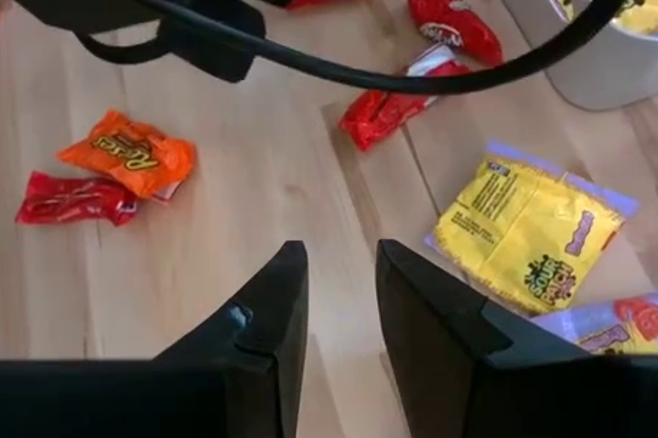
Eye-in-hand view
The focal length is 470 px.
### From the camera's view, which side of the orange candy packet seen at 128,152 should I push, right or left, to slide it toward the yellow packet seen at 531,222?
Left

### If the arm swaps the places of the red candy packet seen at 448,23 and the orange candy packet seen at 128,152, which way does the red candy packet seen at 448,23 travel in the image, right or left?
Left

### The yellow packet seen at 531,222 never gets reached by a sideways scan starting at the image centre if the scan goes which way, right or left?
Left

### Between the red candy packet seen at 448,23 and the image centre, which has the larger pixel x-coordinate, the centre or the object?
The object

